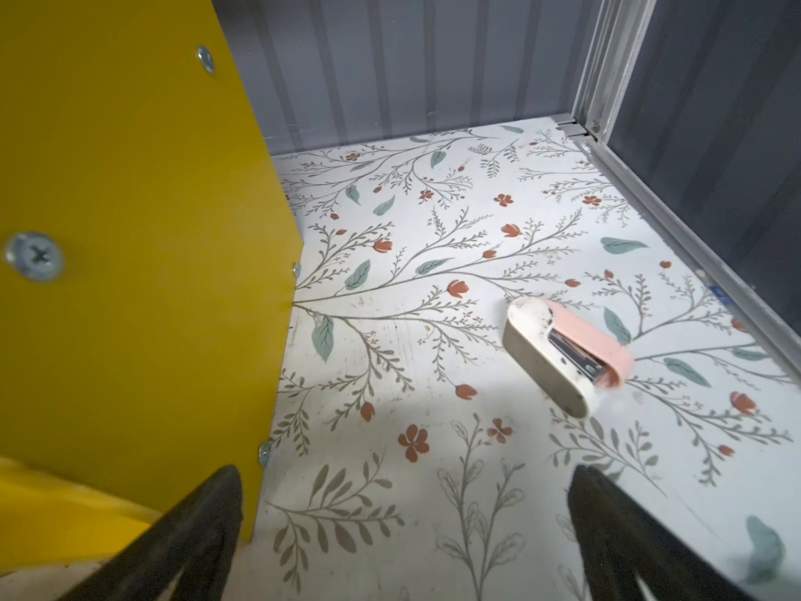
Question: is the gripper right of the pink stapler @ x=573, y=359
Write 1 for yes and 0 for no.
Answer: 0

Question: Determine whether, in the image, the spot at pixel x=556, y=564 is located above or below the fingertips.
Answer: below

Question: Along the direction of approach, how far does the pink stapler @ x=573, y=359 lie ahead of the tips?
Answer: approx. 8.5 cm

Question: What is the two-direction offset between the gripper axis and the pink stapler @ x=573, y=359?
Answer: 8.6 cm right, 2.2 cm down

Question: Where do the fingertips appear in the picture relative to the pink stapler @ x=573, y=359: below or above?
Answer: below

